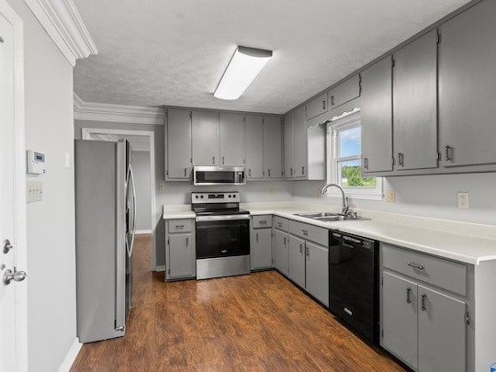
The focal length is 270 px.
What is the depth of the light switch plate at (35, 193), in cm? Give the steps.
Edge pixels: (34, 180), (34, 202)
Real size: about 12.1 cm
Apparent size = 202 - 180 = 22 px
Distance = focal length * real size / apparent size = 270 * 12.1 / 22 = 148.5 cm
